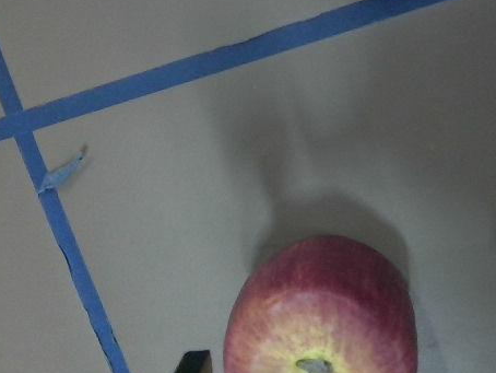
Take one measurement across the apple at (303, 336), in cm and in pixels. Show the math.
True span ≈ 7.0 cm
Edges: (225, 336), (415, 336)
Apparent span = 415 - 225 = 190 px
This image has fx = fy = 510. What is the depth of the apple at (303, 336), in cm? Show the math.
Distance = focal length · true span / apparent span = 510 · 7.0 / 190 = 18.8 cm
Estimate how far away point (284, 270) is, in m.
0.184
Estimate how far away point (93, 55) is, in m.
0.219
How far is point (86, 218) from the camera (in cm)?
23.7
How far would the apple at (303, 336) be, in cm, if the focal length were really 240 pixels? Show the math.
Distance = focal length · true span / apparent span = 240 · 7.0 / 190 = 8.8 cm
